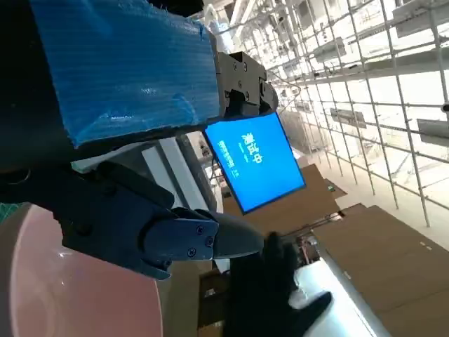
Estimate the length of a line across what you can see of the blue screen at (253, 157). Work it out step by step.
Physical size ~ 33.5 cm
Opposite edges: (224, 171), (288, 141)
Size in pixels = sqrt((288 - 224)**2 + (171 - 141)**2) = 71 px
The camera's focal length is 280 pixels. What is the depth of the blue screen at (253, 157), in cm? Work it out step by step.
Depth = focal length * physical size / size in pixels = 280 * 33.5 / 71 = 132.1 cm
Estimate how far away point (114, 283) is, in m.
0.319
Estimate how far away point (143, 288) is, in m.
0.321
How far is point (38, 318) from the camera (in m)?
0.252
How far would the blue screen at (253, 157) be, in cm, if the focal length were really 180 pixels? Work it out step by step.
Depth = focal length * physical size / size in pixels = 180 * 33.5 / 71 = 84.9 cm
